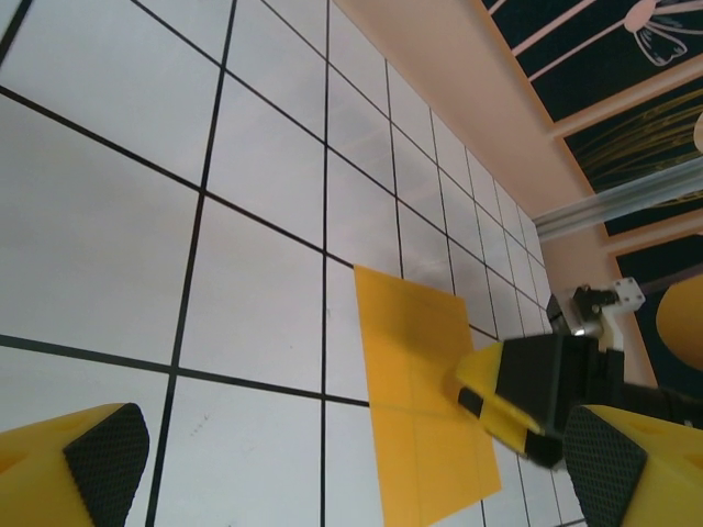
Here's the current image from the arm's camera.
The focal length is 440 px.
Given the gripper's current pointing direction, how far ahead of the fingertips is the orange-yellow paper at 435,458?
0.168m.

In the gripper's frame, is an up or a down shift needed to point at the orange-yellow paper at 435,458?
Down.

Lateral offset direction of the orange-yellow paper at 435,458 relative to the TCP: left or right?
Right.

